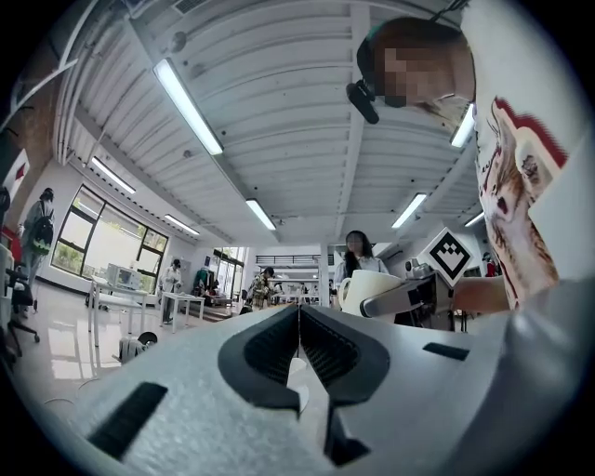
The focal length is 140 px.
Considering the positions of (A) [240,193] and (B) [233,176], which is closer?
(B) [233,176]

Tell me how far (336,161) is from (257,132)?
3.991 ft

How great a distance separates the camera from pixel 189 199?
283.2 cm

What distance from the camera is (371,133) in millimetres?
1496

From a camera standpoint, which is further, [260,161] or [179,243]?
[179,243]

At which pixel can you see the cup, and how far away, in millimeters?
(369, 288), 198 millimeters

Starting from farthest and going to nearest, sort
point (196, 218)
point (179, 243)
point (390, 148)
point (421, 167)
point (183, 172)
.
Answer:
point (179, 243) > point (196, 218) > point (183, 172) > point (421, 167) > point (390, 148)

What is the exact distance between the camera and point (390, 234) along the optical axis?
163.21 inches

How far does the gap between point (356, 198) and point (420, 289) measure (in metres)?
2.980

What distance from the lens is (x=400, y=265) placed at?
16.240ft

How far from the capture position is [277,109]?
129.9cm

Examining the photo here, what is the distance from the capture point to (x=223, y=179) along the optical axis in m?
2.363

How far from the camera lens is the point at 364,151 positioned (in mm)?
1766

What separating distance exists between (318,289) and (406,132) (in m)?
3.912

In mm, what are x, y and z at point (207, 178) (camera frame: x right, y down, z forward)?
(-1706, -1128, 2285)

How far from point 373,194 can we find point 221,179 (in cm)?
301.4

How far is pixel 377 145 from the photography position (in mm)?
1647

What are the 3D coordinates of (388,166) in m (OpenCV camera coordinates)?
(1.505, -1.175, 1.957)
